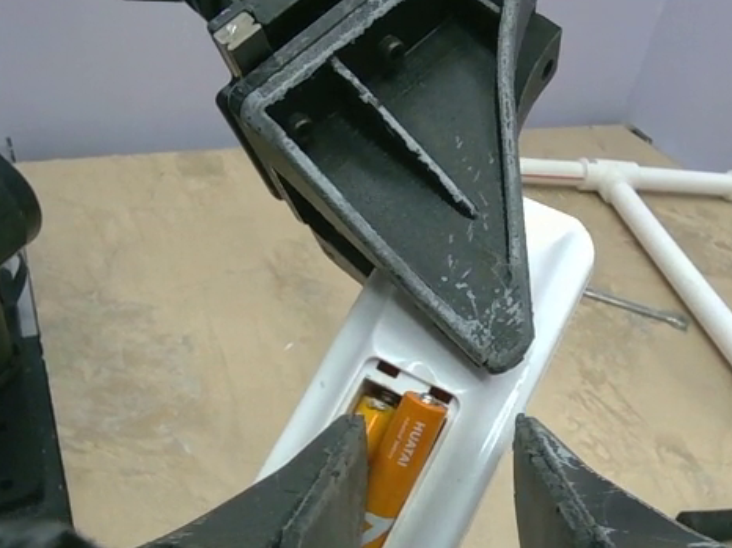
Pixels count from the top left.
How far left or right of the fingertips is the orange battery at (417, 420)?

Left by 0.6 cm.

